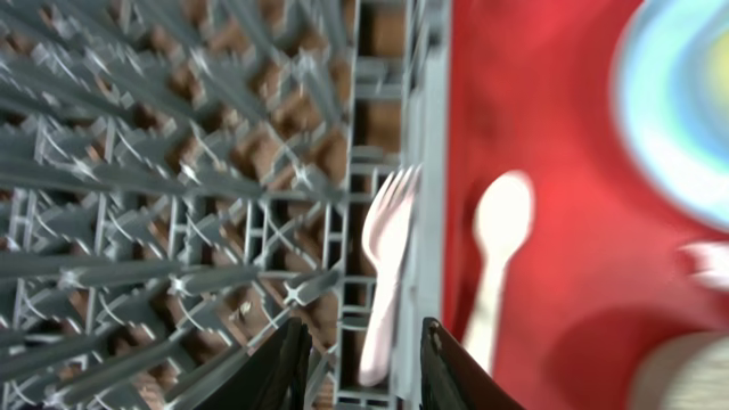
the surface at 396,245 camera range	7.1 inches
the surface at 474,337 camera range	9.0 inches
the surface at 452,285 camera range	9.5 inches
